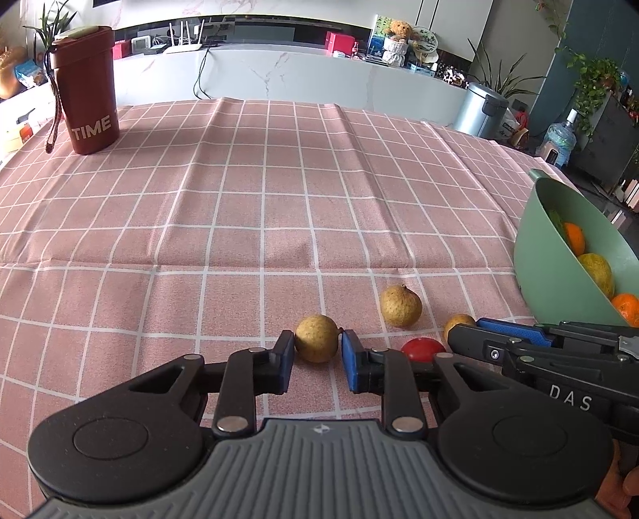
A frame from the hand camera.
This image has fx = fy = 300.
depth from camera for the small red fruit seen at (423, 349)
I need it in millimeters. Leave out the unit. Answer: 155
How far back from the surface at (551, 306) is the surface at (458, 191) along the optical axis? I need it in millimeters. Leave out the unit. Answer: 145
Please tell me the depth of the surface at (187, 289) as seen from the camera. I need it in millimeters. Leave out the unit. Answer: 177
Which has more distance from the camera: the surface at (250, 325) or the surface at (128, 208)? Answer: surface at (128, 208)
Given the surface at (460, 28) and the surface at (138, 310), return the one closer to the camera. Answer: surface at (138, 310)
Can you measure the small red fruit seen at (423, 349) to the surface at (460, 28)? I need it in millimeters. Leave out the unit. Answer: 2087
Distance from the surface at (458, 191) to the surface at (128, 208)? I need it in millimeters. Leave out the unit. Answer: 349
